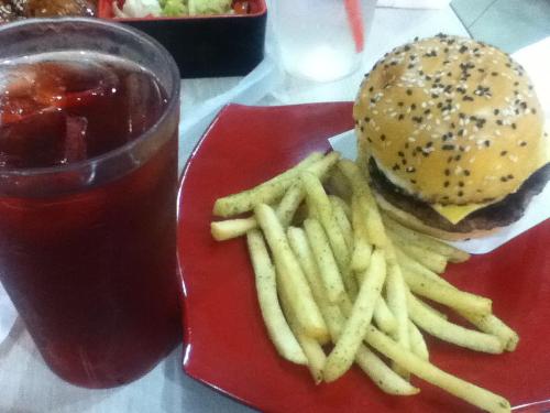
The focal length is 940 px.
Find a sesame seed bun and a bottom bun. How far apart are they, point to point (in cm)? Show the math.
Sesame seed bun: pixel (450, 121), depth ≈ 48.6 cm
Bottom bun: pixel (425, 227), depth ≈ 50.5 cm
Difference across the image ≈ 5.6 cm
Depth difference = 50.5 - 48.6 = 1.9 cm
Total distance = √(difference across the image² + depth difference²) = √(5.6² + 1.9²) = 5.9 cm
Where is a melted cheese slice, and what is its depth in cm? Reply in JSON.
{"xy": [458, 210], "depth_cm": 49.6}
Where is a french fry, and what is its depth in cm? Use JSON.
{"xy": [339, 322], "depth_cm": 43.7}
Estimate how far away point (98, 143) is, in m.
0.369
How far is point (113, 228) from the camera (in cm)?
37.3
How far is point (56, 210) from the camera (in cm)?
35.7
